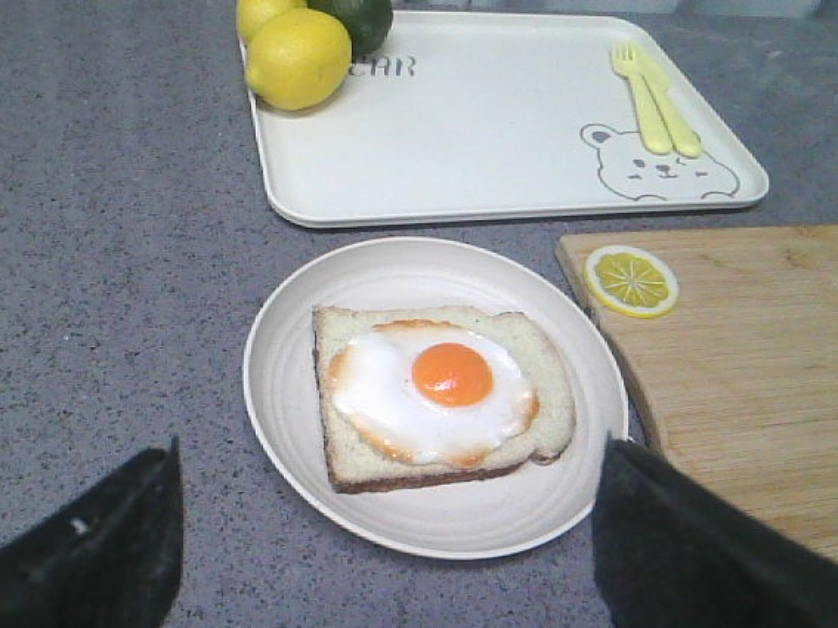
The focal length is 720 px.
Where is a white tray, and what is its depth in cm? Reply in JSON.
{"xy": [484, 114], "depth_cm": 57.5}
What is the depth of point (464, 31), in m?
0.655
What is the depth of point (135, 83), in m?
0.541
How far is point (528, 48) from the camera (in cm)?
65.1
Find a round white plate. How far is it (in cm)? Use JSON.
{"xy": [510, 513], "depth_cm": 35.1}
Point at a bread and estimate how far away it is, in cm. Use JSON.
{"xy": [359, 469], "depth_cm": 34.1}
